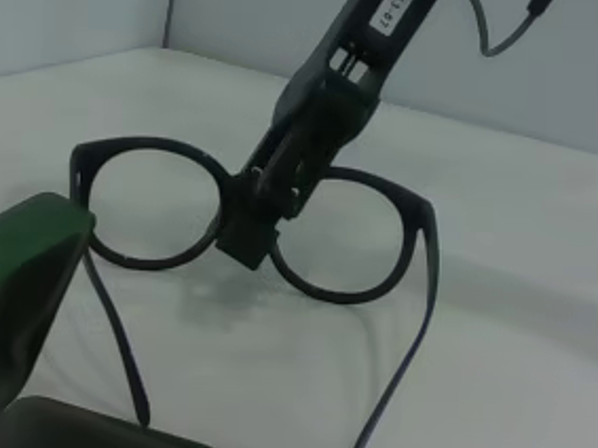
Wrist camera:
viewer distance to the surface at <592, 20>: 847 mm
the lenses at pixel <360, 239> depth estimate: 610 mm
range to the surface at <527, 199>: 732 mm
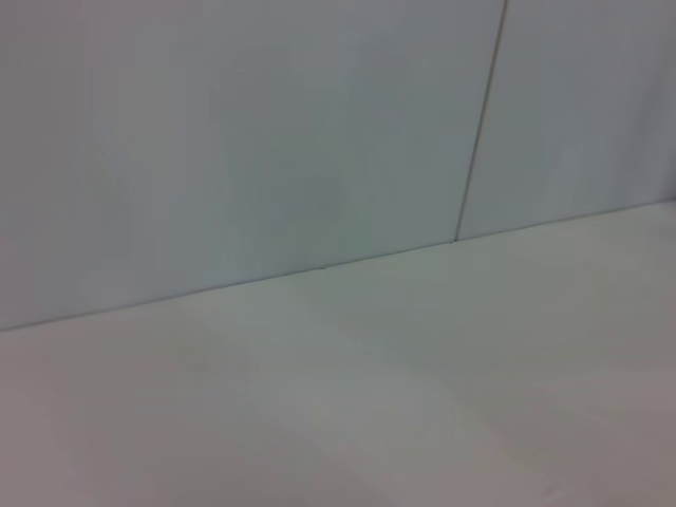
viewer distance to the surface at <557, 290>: 479 mm
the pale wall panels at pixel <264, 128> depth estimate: 381 mm
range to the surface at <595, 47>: 529 mm
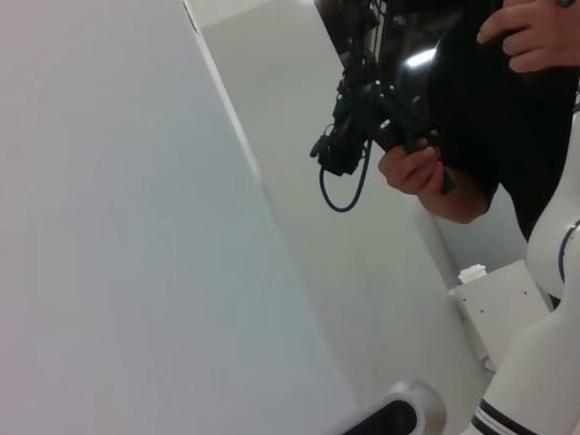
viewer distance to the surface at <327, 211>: 1968 mm
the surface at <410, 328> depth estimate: 1860 mm
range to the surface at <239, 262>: 759 mm
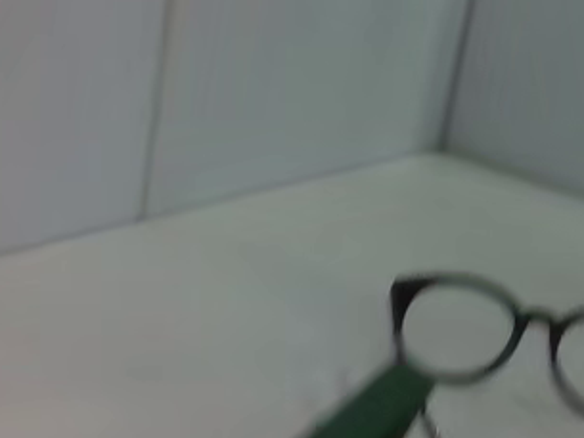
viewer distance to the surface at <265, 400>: 511 mm
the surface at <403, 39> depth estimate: 873 mm
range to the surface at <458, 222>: 804 mm
